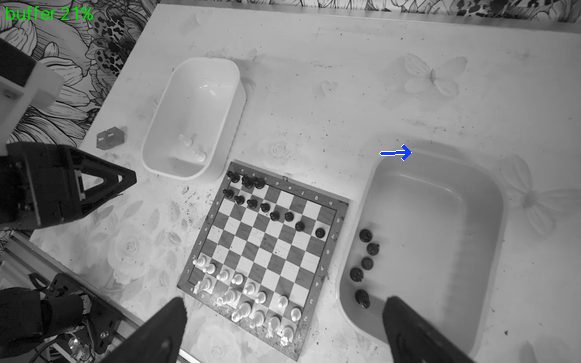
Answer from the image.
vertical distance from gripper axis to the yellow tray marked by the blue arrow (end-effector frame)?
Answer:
Up: 0.004 m.
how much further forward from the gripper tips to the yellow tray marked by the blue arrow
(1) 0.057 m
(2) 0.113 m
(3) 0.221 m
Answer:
3
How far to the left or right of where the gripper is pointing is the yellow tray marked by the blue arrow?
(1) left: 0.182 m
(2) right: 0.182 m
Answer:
2
